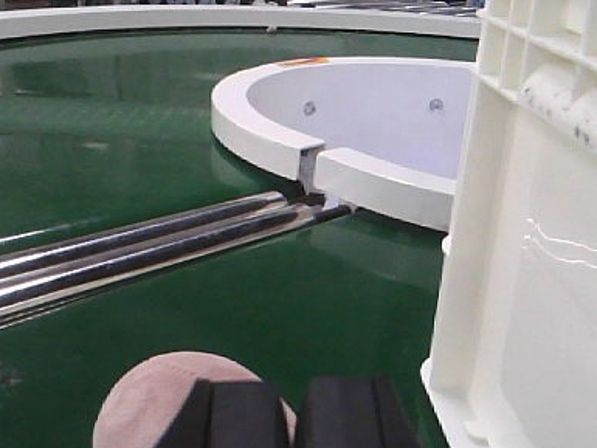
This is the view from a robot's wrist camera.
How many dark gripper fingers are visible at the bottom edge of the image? Two gripper fingers
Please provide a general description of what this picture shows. The picture shows a glossy green surface with curved white barriers, shiny metal rods, a white plastic structure on the right, and a pale pink rounded object near dark gripper fingers.
Estimate the camera's range to the pink ball at (x=148, y=417). ~30.6cm
Which one is deeper in the image, the spot at pixel (x=224, y=369) or the spot at pixel (x=276, y=224)? The spot at pixel (x=276, y=224)
Of the spot at pixel (x=389, y=442) and the spot at pixel (x=588, y=10), which lies nearer to the camera? The spot at pixel (x=389, y=442)
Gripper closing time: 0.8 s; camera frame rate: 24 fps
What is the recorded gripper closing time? The recorded gripper closing time is 0.8 s.
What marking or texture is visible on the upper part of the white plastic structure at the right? Dark scuffs or specks
